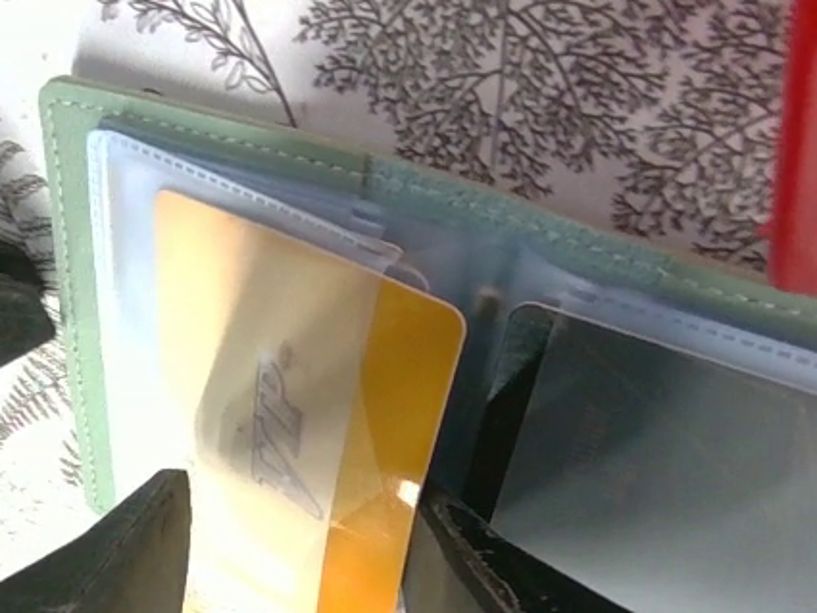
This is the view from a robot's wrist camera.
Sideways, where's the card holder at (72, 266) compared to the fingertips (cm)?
4.3 centimetres left, more or less.
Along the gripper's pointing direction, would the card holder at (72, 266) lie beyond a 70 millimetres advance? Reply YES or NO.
NO
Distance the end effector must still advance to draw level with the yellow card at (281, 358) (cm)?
Estimated 0.9 centimetres.
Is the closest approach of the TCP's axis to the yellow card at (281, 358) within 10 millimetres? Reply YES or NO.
NO
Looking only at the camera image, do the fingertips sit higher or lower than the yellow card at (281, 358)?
In the camera image, the fingertips appear lower than the yellow card at (281, 358).
